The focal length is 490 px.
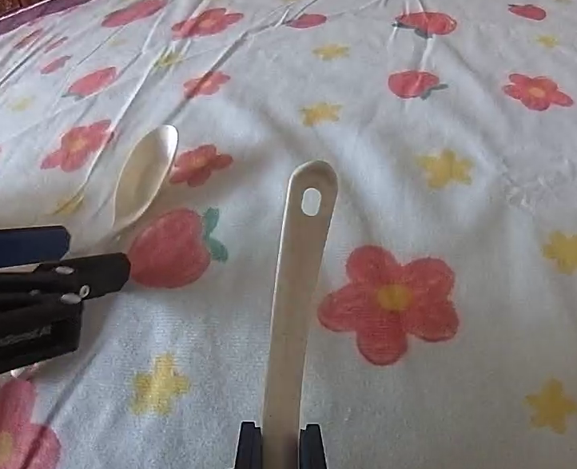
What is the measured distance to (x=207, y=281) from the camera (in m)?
0.216

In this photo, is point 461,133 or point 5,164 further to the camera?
point 5,164

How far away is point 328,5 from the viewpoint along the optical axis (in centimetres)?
40.2

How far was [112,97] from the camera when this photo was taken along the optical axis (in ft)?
1.171

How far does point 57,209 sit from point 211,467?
0.191m

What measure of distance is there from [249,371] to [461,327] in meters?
0.083

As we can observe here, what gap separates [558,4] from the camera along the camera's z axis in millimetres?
369

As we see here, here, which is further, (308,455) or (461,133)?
(461,133)

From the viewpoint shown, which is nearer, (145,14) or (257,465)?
(257,465)

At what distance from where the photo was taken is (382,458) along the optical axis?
150 millimetres

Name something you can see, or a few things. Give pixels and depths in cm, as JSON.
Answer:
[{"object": "white rice paddle", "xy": [292, 292], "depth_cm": 14.8}]

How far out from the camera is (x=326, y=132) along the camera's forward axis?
0.896ft

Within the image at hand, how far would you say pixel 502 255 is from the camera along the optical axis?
0.198 metres

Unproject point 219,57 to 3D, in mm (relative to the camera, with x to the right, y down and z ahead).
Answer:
(-52, -139, 364)

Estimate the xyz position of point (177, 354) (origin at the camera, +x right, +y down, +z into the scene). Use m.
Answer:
(-0.045, 0.048, 0.193)

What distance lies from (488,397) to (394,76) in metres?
0.217

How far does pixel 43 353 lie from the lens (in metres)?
0.140

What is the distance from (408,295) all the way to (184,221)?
0.383 ft
